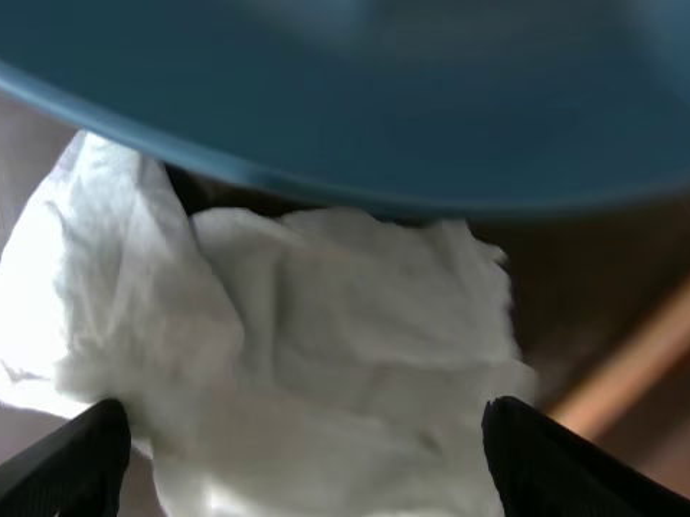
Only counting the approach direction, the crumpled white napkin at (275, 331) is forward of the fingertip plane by 7mm.
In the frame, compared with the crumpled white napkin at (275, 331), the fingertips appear lower.
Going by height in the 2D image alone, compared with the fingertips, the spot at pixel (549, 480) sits lower.
